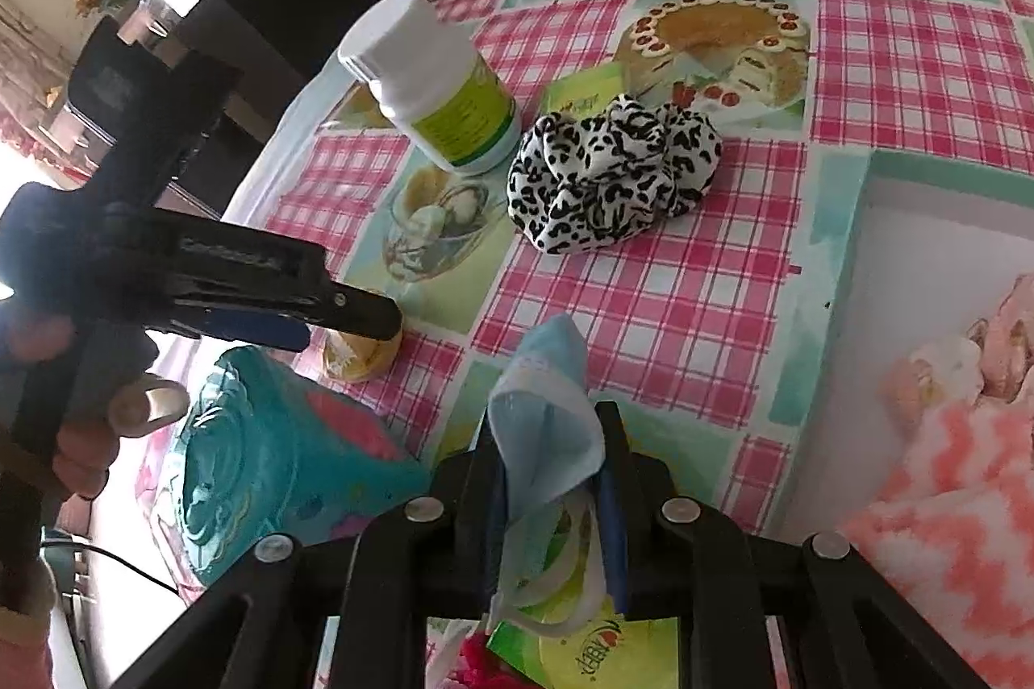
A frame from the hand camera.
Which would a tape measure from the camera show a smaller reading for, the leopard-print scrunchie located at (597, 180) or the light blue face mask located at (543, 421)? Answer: the light blue face mask
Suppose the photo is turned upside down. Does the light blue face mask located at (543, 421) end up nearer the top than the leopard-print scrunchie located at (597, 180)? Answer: yes
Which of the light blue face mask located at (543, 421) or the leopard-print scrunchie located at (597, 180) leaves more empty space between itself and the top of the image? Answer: the light blue face mask
